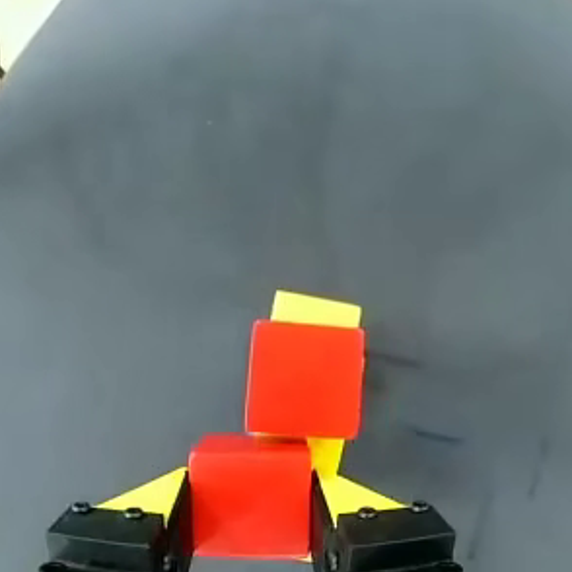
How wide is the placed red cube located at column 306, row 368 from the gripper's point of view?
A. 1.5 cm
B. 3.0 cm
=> B
